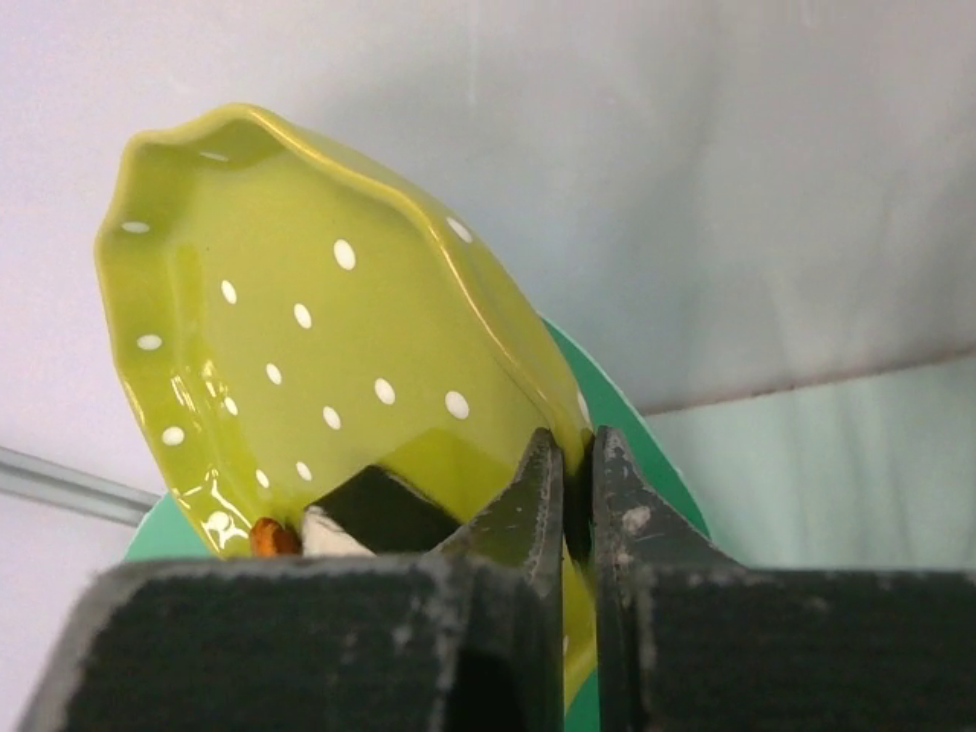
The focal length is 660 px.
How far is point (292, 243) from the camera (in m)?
0.177
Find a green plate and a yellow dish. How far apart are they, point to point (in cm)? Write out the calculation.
Green plate: pixel (166, 540), depth ≈ 24.9 cm
Yellow dish: pixel (333, 346), depth ≈ 18.4 cm
Offset across the image ≈ 11.5 cm
Depth offset = 24.9 - 18.4 = 6.5 cm
Total distance = √(offset across the image² + depth offset²) = √(11.5² + 6.5²) = 13.2 cm
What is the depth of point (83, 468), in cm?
61.4
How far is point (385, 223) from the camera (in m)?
0.156
